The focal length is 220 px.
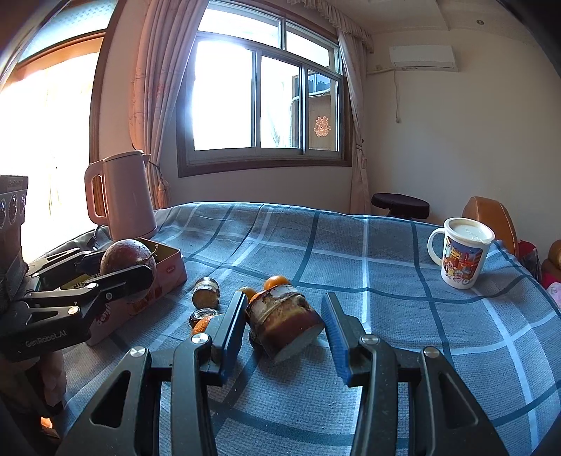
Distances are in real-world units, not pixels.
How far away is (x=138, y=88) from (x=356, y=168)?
7.162ft

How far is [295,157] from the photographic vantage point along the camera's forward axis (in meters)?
1.749

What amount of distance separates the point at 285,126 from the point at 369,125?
3.895 feet

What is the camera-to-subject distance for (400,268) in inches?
13.26

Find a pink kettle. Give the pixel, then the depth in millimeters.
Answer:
(123, 196), 413 millimeters

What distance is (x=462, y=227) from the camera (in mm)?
274

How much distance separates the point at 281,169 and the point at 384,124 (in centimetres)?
148.3

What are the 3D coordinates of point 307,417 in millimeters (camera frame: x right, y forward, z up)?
(19, 125, -136)

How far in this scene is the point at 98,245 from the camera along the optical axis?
1.373 ft

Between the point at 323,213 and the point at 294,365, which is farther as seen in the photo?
the point at 323,213

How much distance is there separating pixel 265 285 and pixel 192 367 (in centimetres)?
20.9

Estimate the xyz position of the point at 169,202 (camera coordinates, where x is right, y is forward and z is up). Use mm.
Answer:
(-621, 1048, 212)

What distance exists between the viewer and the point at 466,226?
0.273 meters

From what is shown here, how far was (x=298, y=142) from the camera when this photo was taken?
1.815 m

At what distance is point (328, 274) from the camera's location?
1.076ft

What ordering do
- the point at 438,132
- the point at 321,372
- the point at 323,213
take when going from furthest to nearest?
the point at 438,132, the point at 323,213, the point at 321,372

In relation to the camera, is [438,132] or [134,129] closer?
[134,129]

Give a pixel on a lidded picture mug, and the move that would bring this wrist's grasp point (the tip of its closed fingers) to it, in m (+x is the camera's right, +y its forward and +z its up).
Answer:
(463, 256), offset (0.273, 0.113, 0.014)

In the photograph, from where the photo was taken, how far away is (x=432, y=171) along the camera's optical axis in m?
1.805

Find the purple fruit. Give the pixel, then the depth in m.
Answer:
(128, 254), 0.129 m

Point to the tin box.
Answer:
(168,253)
